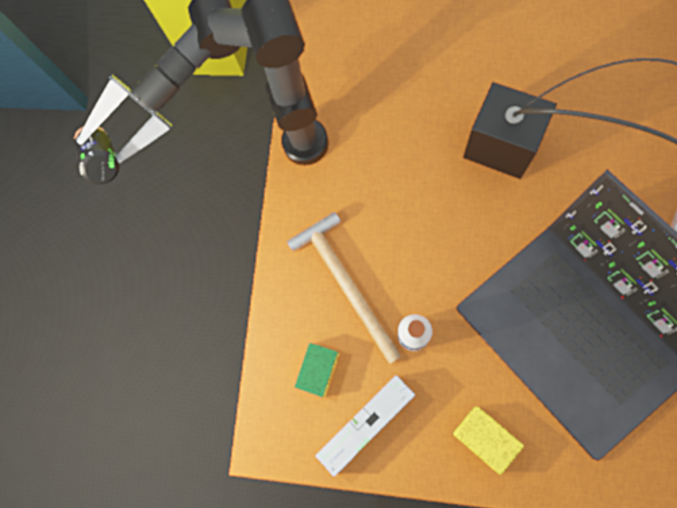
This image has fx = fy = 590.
Is the distance from the camera to the jar near x=96, y=157 smaller than the distance from the camera to the hammer near x=345, y=280? Return a boolean.

True

Is the distance from the camera to the point at x=314, y=43 smaller than the distance from the camera to the sponge near x=488, y=439? Return a boolean.

False

Is the distance from the camera to the point at x=589, y=172 smaller than the distance from the camera to the point at x=264, y=107? Return a boolean.

True

For this image, determine the depth of the point at x=545, y=334. Answer in m. Number only.

1.079

